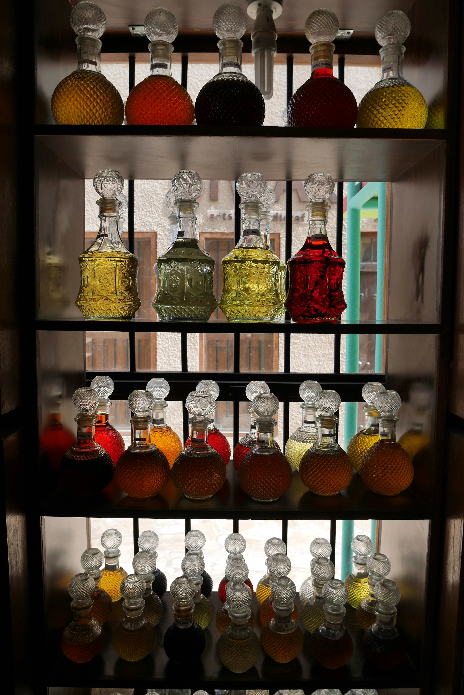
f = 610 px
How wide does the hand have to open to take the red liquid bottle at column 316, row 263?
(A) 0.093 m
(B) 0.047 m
(A)
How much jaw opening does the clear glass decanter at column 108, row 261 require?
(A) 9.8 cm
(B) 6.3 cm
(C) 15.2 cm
(A)
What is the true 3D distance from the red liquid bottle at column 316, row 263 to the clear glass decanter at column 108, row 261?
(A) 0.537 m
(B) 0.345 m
(B)
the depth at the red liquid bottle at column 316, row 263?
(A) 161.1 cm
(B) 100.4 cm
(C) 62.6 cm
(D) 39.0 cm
(B)
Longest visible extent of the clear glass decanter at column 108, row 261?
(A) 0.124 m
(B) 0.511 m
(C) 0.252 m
(C)
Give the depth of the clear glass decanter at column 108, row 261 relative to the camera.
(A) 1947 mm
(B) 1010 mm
(B)
